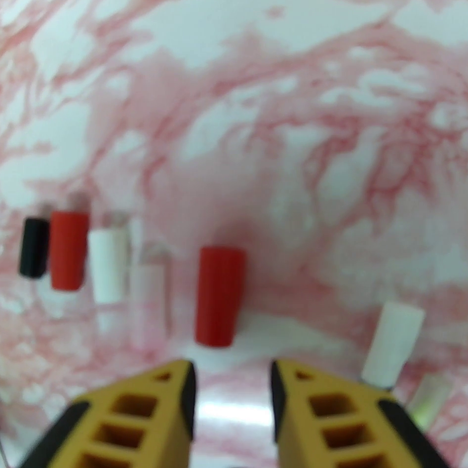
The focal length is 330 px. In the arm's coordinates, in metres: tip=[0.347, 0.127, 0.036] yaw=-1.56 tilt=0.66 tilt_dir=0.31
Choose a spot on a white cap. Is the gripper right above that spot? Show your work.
White cap: at (401, 321)
Where the gripper would land: (260, 349)
Error right in the image ≈ 0.054 m
Error up in the image ≈ 0.012 m
Image right, in the arm's axes = (cos(yaw), sin(yaw)) = (cos(-1.56), sin(-1.56)) = (0.011, -1.000)
Image up, in the arm's axes = (-sin(yaw), cos(yaw)) = (1.000, 0.011)
Move = error right × image right + error up × image up = 0.054 × (0.011, -1.000) + 0.012 × (1.000, 0.011) = (0.013, -0.054) m
Target = tip + move = (0.347, 0.127) + (0.013, -0.054) = (0.360, 0.073) m
Length of the move = √(0.013² + (-0.054)²) = 0.056 m
Lined up (within 0.02 m)? 0.056 ≥ 0.02, so no
